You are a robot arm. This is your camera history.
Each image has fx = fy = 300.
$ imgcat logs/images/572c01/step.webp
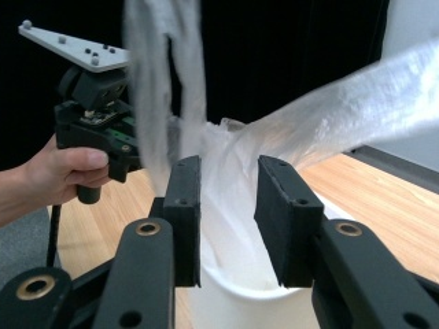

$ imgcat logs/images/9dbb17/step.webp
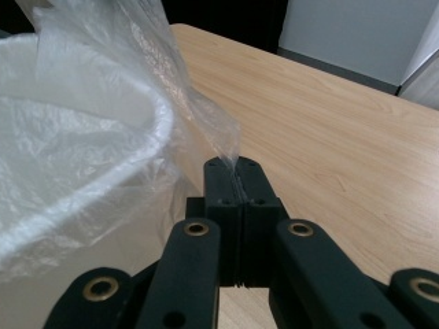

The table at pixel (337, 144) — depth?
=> Depth: 0.338 meters.
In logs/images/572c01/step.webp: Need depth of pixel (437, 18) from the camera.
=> About 1.517 meters from the camera.
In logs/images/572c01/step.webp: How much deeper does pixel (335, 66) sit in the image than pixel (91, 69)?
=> 1.292 meters farther.
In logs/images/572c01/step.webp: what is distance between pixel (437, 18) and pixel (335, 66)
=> Estimated: 0.545 meters.
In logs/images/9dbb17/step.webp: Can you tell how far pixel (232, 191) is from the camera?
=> 0.086 meters.
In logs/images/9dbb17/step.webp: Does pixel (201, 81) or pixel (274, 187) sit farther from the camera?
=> My answer is pixel (201, 81).
